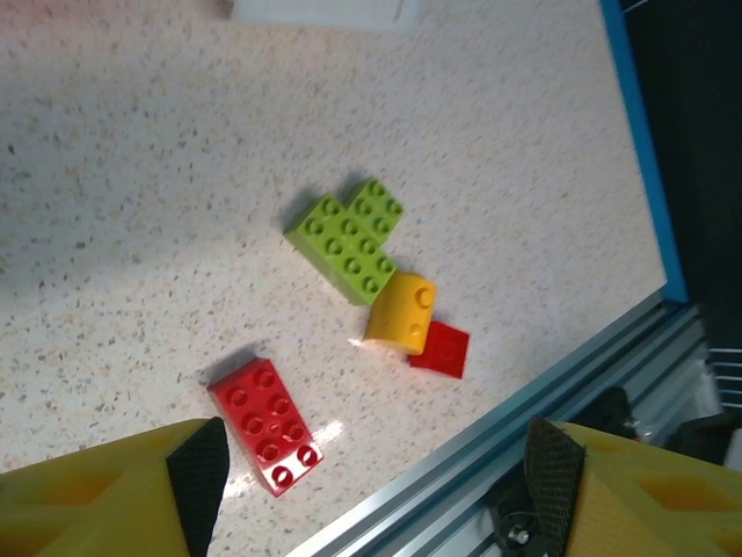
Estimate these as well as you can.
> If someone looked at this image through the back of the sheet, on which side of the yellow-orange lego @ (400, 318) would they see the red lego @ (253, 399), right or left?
right
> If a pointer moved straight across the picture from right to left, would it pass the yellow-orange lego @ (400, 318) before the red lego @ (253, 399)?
yes
